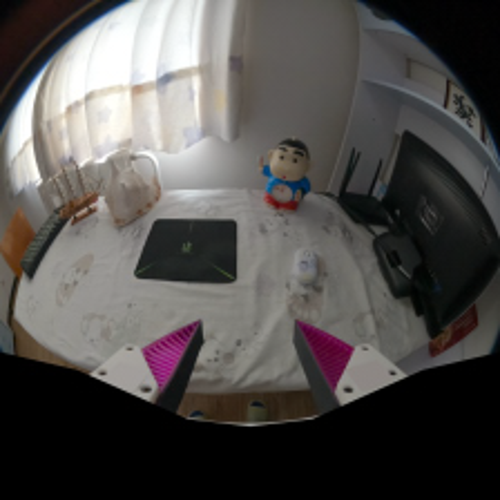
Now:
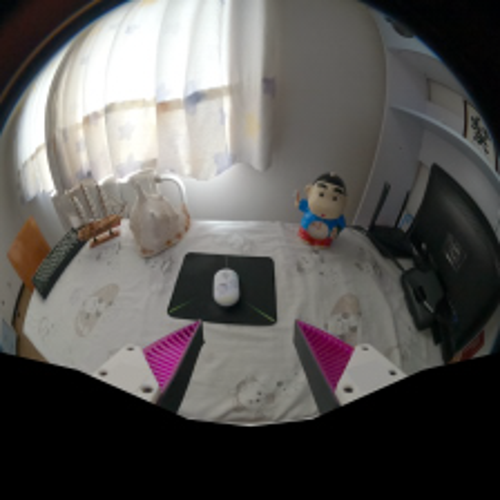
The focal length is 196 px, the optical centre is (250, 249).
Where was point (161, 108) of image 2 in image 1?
[136, 90]
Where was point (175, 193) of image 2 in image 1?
[148, 167]
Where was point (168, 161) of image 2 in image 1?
[142, 139]
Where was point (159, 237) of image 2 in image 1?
[130, 206]
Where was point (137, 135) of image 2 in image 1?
[114, 117]
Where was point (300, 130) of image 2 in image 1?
[269, 103]
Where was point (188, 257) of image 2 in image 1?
[157, 223]
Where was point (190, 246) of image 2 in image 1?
[159, 214]
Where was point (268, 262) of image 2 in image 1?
[232, 224]
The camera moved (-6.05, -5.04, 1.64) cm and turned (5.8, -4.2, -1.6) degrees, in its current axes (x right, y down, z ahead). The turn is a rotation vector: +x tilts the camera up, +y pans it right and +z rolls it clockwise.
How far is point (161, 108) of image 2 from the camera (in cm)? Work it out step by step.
Same point in image 1: (136, 90)
Lens distortion: too large to triangulate
Depth: about 48.5 cm
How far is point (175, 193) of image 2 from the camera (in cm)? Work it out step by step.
Same point in image 1: (148, 167)
Lens distortion: too large to triangulate
Depth: about 82.9 cm
